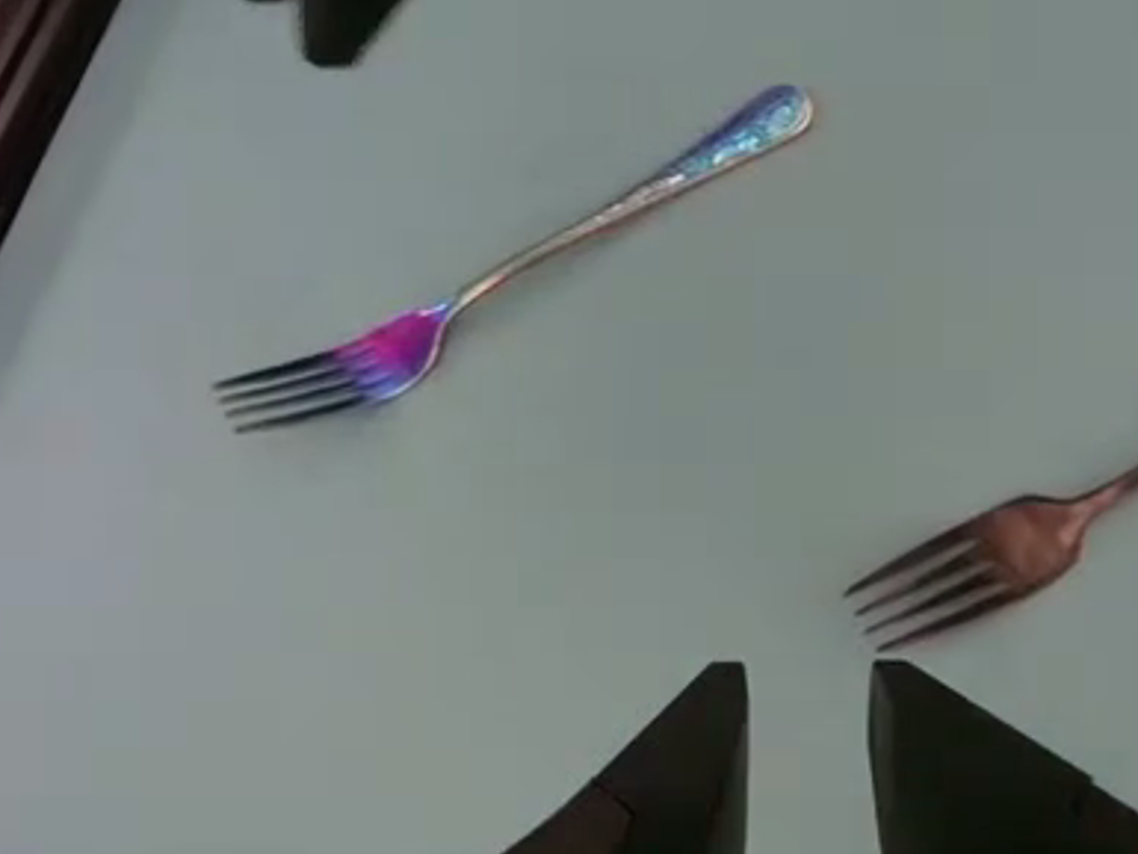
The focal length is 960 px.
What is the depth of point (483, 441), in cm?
29.3
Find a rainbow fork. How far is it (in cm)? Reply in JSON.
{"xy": [515, 264], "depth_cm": 30.9}
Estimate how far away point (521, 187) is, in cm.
31.8
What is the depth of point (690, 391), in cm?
28.9
